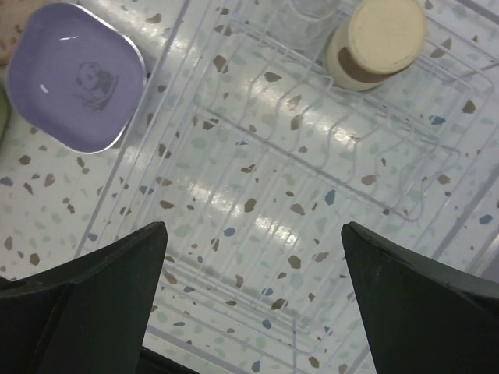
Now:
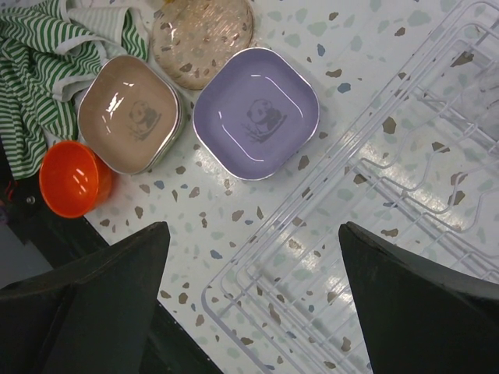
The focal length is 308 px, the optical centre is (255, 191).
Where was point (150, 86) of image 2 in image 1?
out of view
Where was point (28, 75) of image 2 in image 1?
out of view
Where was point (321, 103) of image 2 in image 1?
[148, 55]
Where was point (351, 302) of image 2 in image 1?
[235, 243]
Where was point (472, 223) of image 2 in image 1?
[315, 141]
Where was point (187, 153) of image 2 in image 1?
[25, 139]
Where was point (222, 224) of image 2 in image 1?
[90, 205]
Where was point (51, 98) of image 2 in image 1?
out of view
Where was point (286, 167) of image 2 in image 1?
[136, 131]
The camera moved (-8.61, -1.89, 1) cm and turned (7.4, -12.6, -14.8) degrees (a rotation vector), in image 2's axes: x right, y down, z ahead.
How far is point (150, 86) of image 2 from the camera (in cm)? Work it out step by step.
Match in image 1: out of view, so can't triangulate
Estimated depth ≈ 43.6 cm
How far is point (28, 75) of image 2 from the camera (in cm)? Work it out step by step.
Match in image 1: out of view, so can't triangulate
Estimated depth ≈ 46.0 cm
